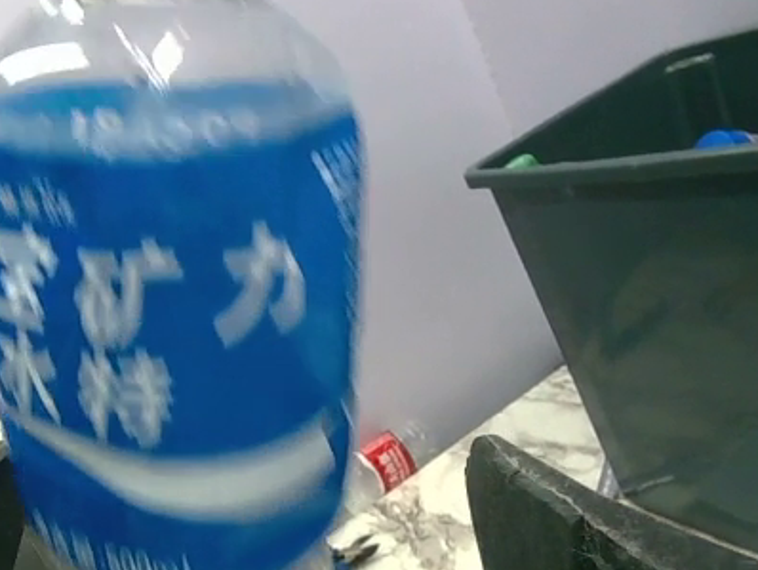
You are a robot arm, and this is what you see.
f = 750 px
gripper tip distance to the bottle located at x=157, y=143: 79 mm
